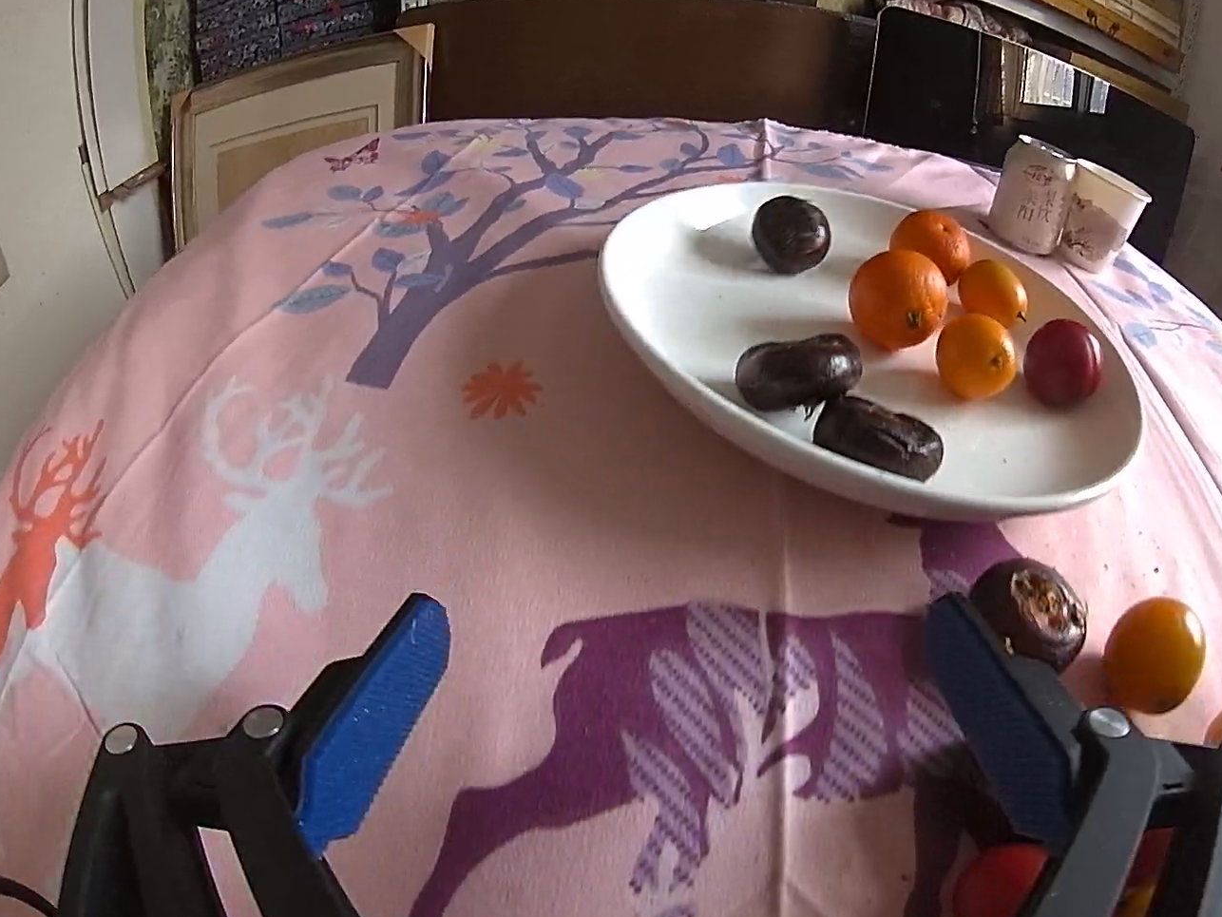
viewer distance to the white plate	26 cm
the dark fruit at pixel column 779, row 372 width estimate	2 cm
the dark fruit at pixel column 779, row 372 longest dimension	4 cm
